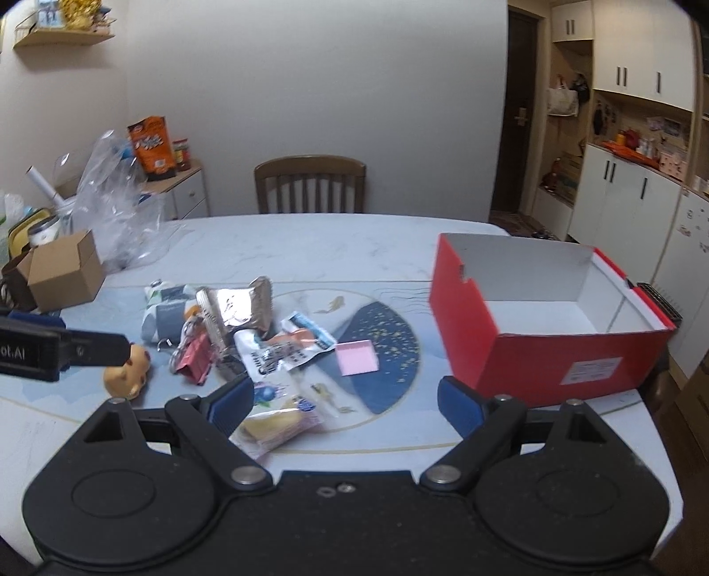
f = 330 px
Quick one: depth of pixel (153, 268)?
Approx. 55.4 cm.
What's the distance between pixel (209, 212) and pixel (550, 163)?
Approx. 285.6 cm.
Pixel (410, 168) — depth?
Approx. 128.5 cm.
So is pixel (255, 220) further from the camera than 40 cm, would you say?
Yep.
